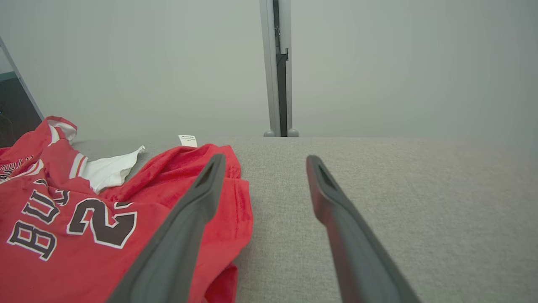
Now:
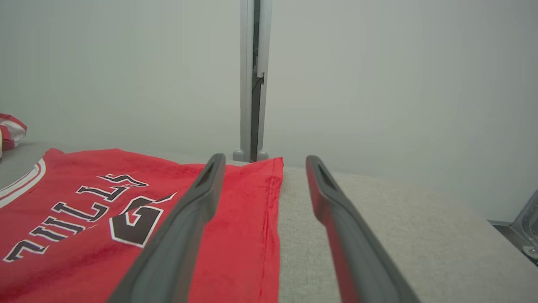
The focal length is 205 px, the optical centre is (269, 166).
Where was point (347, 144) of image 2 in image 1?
[380, 111]
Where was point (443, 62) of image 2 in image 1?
[480, 9]
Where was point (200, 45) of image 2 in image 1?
[222, 29]
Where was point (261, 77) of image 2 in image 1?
[285, 53]
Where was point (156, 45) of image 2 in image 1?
[181, 37]
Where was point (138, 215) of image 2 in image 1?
hidden
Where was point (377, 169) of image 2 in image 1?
[414, 134]
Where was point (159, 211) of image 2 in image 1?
hidden
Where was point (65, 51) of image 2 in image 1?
[98, 56]
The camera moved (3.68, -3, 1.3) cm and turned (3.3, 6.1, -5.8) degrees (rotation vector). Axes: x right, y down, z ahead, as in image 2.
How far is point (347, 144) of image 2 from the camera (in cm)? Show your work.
Match in image 1: (380, 111)
Lens distortion: small
Without the rotation = (380, 111) rotated by (-3.3, -6.1, 5.8) degrees = (356, 136)
Shift in x = 356 - 347 = 9 px, too small to triangulate
Depth by eye ≈ 67.1 cm
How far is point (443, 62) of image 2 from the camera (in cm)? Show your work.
Match in image 1: (480, 9)
Lens distortion: too large to triangulate
Depth by eye ≈ 53.5 cm
